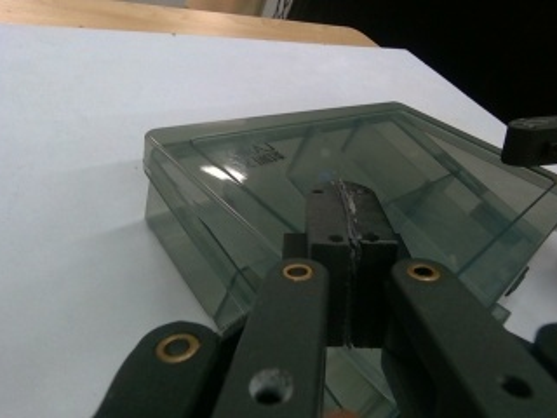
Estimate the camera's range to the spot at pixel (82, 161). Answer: Around 19.5 cm.
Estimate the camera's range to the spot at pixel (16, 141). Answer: Around 18.9 cm.
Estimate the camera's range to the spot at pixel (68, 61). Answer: Around 24.8 cm.
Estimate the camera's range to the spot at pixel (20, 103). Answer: Around 20.7 cm.
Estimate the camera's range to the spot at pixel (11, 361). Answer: Around 12.7 cm.
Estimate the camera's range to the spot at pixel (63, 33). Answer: Around 26.8 cm.
